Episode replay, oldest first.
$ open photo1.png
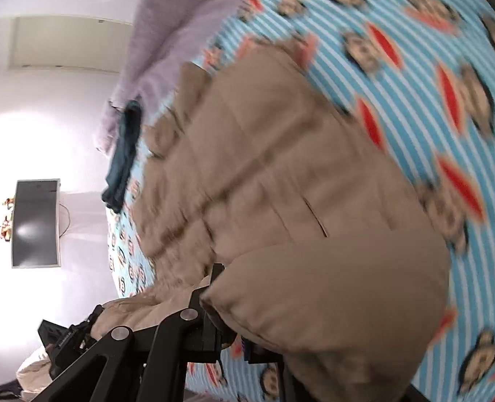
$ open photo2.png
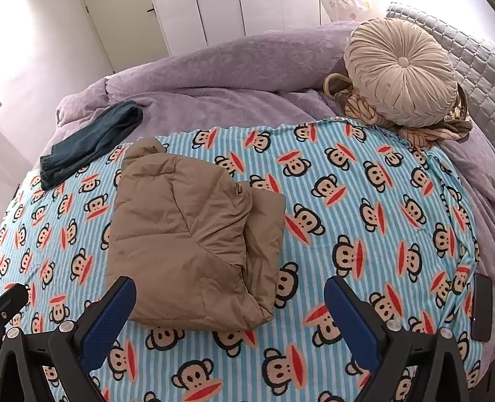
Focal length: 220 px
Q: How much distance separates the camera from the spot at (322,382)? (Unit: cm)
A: Approximately 24.7 cm.
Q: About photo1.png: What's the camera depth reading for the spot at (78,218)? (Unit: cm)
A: Approximately 142.6 cm.
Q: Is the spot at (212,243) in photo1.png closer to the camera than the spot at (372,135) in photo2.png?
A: Yes.
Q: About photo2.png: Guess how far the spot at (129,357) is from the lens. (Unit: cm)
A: Approximately 27.7 cm.
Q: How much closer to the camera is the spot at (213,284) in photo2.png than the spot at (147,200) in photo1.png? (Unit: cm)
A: 17.3 cm.
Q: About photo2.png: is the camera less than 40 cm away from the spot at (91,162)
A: No.
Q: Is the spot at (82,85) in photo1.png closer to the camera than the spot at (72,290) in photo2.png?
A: No.
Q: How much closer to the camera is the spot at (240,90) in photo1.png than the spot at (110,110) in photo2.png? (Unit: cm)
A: 41.0 cm.
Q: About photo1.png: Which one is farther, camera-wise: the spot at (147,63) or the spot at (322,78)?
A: The spot at (147,63).
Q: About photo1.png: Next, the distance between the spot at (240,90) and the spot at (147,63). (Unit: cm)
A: Approximately 63.3 cm.
